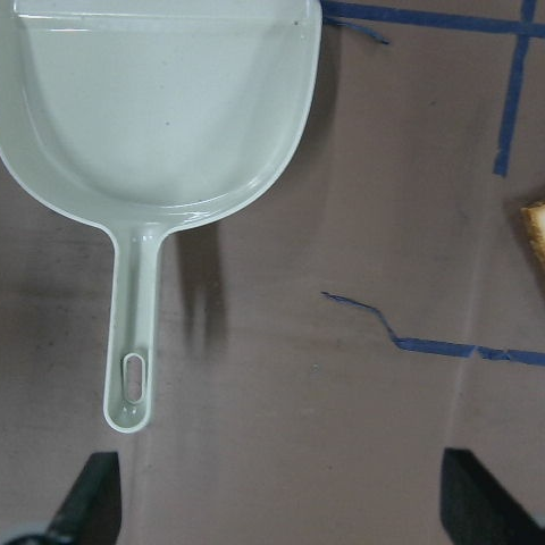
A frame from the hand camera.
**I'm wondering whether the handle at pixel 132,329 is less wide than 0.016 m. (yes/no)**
No.

